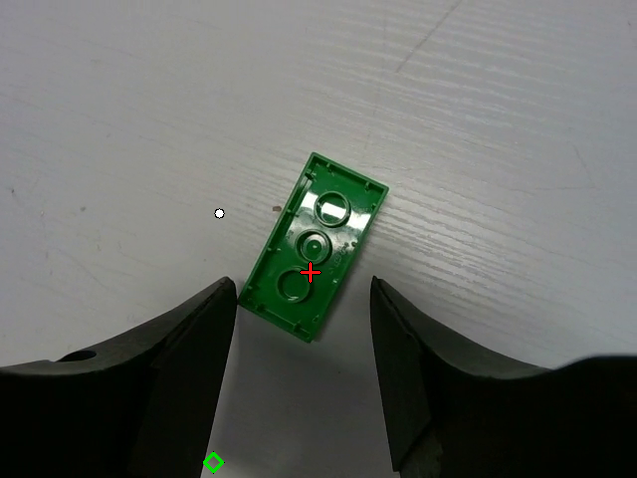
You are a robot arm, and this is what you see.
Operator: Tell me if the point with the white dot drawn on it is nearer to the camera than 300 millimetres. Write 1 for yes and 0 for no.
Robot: 1
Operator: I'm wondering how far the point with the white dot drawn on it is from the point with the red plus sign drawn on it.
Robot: 46 millimetres
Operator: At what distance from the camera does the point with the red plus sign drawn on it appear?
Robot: 148 millimetres
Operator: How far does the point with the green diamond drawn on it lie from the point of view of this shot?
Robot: 157 millimetres
